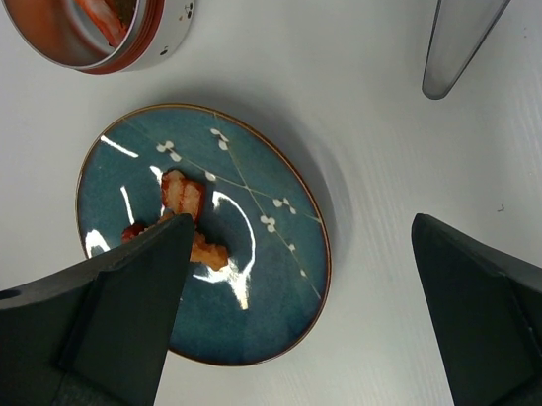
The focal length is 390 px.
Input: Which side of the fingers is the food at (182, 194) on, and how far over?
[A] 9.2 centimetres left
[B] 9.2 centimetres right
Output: A
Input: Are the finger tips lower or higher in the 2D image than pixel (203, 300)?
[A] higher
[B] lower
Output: A
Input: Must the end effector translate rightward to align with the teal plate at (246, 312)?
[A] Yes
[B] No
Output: B
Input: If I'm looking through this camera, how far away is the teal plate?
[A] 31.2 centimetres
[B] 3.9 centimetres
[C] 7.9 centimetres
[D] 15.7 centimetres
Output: A
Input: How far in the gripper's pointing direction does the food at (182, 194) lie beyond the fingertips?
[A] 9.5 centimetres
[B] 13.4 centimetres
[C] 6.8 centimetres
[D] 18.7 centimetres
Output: A
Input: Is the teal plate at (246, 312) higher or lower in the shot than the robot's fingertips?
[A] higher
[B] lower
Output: B
